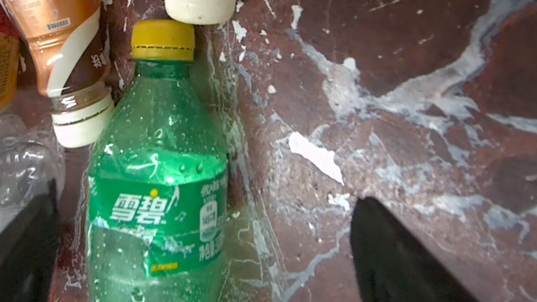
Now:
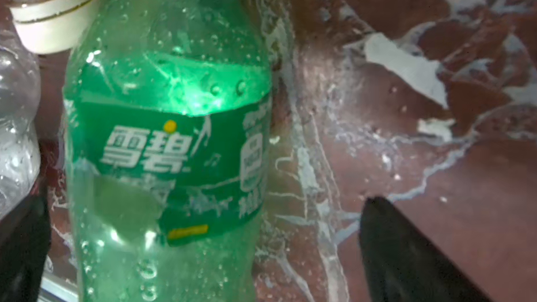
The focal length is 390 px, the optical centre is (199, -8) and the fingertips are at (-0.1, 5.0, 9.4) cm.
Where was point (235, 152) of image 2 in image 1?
[196, 212]
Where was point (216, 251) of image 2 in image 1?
[183, 284]
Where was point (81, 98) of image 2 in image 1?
[99, 175]
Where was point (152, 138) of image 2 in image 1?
[142, 201]
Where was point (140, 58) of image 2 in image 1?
[137, 148]
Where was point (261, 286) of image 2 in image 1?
out of view
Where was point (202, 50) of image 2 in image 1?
[175, 143]
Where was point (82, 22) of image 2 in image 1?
[101, 125]
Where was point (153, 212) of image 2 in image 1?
[142, 252]
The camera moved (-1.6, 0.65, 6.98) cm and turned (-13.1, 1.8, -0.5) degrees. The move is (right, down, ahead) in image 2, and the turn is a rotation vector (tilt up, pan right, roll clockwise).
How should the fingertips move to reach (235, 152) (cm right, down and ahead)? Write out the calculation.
In image 1: (196, 212)
Lens distortion: small
With the camera's turn undone = (196, 212) rotated by (13.1, -1.8, 0.5) degrees = (183, 106)
Shift in x = 183 − 235 = -52 px
Pixels from centre = 183 − 199 = -16 px
Depth = (focal length × move right − pixels from centre × move ahead) / shift = (390 × (-1.6) − (-16) × 6.98) / (-52) = (-624 − (-111.68)) / (-52) = -512.32 / (-52) = 9.9 cm
Right of the camera ≈ 0.9 cm
Down from the camera ≈ 3.8 cm
Offset = (right, down, depth) − fingertips = (0.9, 3.8, 9.9) − (-0.1, 5.0, 9.4) = (1.0, -1.2, 0.5) cm
Would the fingertips close on that exact spot? maybe
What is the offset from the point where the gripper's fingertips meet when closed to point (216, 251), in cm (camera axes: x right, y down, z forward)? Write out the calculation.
In image 1: (183, 284)
Lens distortion: small, but non-square pixels can throw off triangulation
Estimated depth ≈ 10.0 cm
Right of the camera ≈ 0.4 cm
Down from the camera ≈ 6.2 cm
Offset = (right, down, depth) − fingertips = (0.4, 6.2, 10.0) − (-0.1, 5.0, 9.4) = (0.5, 1.2, 0.6) cm
Would the fingertips close on that exact spot? maybe
